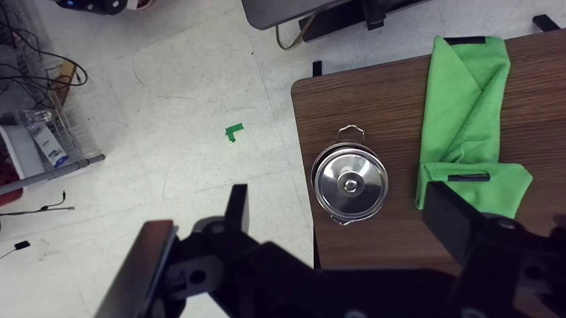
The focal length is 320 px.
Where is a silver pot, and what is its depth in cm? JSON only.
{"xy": [348, 175], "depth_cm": 45.4}
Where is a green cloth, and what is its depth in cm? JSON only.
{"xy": [468, 71], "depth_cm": 40.9}
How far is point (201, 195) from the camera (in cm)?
138.0
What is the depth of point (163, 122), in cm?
133.8
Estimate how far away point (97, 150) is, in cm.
144.5
